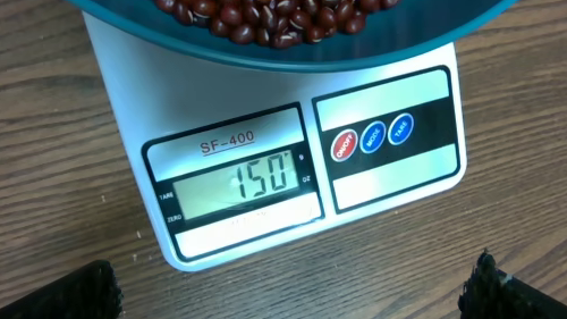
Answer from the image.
EE vertical move in image to aim at the bowl near (479, 3)	Up
camera depth of the bowl near (479, 3)	10 centimetres
the bowl near (479, 3) lateral side relative to the gripper	Right
fingertip advance needed to reach the scale near (276, 232)	7 centimetres
